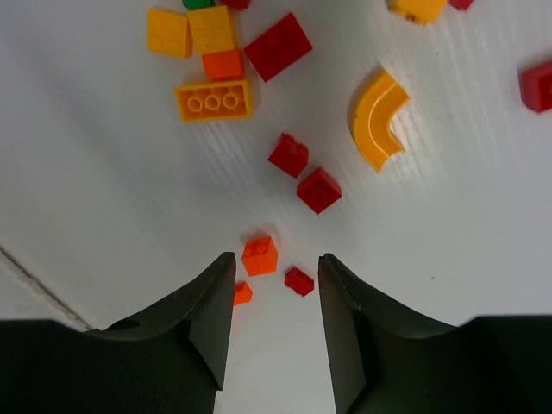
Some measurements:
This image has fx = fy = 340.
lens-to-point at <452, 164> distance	161 mm
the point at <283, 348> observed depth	241 mm
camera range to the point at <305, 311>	220 mm
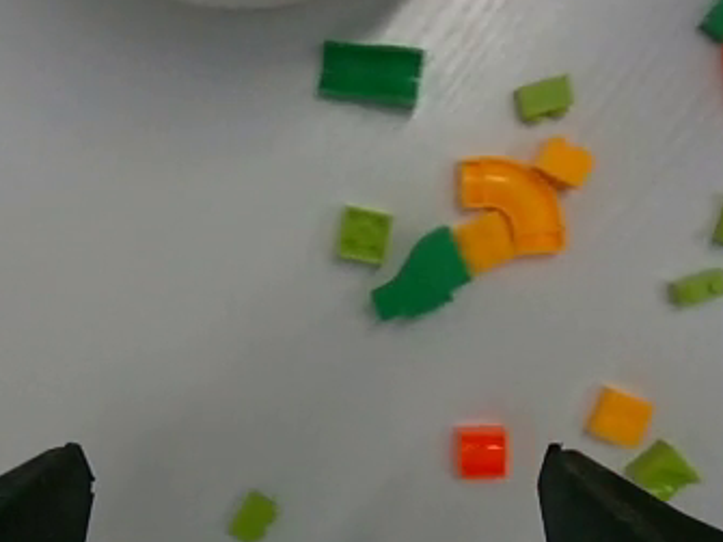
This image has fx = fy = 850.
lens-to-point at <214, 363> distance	286 mm
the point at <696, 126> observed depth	277 mm
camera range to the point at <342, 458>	287 mm
